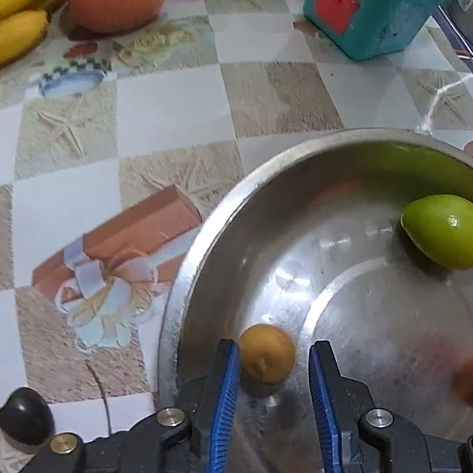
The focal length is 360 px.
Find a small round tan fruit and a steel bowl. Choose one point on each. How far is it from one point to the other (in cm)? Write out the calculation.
Small round tan fruit: pixel (266, 352), depth ~ 13.5 cm
Steel bowl: pixel (206, 255), depth ~ 14.1 cm
Offset across the image ~ 4.5 cm
Depth offset = 14.1 - 13.5 = 0.6 cm
Straight-line distance = sqrt(offset across the image**2 + depth offset**2) = sqrt(4.5**2 + 0.6**2) = 4.5 cm
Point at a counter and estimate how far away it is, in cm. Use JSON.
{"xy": [170, 91], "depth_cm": 19.5}
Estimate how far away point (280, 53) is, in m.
0.217
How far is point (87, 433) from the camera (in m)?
0.141
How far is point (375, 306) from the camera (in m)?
0.180
